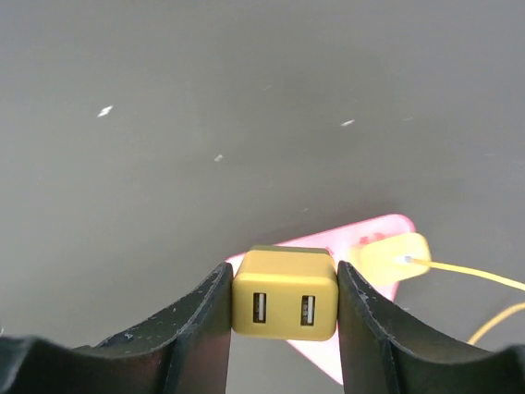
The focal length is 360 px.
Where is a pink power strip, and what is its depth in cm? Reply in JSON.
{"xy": [339, 240], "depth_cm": 27.2}
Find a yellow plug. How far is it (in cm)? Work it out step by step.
Pixel: (383, 263)
Endpoints: (385, 239), (396, 281)
Size in the image = sqrt((396 - 385)**2 + (281 - 239)**2) = 43 px
Actual size ~ 2.7 cm
Depth = focal length * actual size / size in the image = 360 * 2.7 / 43 = 22.6 cm
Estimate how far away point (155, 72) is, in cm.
26.9
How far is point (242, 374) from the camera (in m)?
0.306
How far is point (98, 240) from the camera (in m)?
0.279
